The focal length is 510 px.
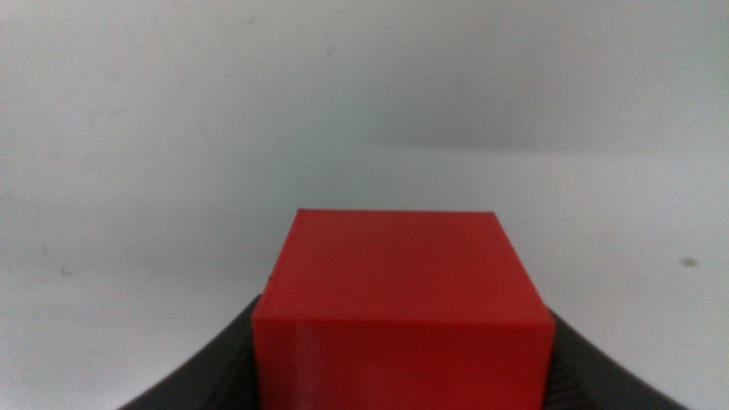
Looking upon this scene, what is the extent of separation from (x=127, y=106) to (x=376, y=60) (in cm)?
9.5

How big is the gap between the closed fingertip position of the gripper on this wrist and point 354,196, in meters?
0.086

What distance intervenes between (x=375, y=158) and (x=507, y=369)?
110 millimetres

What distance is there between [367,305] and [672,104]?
0.145 meters

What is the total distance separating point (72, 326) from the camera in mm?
223

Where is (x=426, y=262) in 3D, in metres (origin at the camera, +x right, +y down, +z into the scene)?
(0.013, 0.013, 0.113)

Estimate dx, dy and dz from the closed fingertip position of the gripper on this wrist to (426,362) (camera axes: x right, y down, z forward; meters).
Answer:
(0.005, -0.002, -0.022)

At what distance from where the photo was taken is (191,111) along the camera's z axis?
192 millimetres

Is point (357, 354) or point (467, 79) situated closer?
point (357, 354)

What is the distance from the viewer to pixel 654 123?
18.2cm

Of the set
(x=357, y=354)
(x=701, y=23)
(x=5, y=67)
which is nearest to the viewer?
(x=357, y=354)

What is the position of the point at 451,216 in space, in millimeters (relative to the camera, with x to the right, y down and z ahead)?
(22, 3, 133)

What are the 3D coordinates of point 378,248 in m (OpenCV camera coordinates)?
(0.003, 0.010, 0.119)

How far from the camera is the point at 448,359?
0.096 metres

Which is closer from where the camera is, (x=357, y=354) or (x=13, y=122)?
(x=357, y=354)

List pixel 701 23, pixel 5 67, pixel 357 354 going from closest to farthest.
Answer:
pixel 357 354
pixel 701 23
pixel 5 67

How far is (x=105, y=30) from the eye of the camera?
188mm

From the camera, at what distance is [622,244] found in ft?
0.638

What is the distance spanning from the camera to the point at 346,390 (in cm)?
9.8

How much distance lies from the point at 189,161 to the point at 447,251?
4.77 inches

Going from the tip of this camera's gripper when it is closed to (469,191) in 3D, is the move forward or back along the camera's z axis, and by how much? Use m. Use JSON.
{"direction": "forward", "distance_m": 0.075}

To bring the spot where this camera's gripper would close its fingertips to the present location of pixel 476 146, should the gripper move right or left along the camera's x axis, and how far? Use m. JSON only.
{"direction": "right", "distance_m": 0.034}

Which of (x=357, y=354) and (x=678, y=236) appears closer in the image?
(x=357, y=354)

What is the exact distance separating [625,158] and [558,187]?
2.5cm

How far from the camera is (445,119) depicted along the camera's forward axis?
7.35 inches

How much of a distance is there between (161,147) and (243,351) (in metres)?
0.130

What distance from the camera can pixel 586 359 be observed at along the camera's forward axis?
0.290 ft
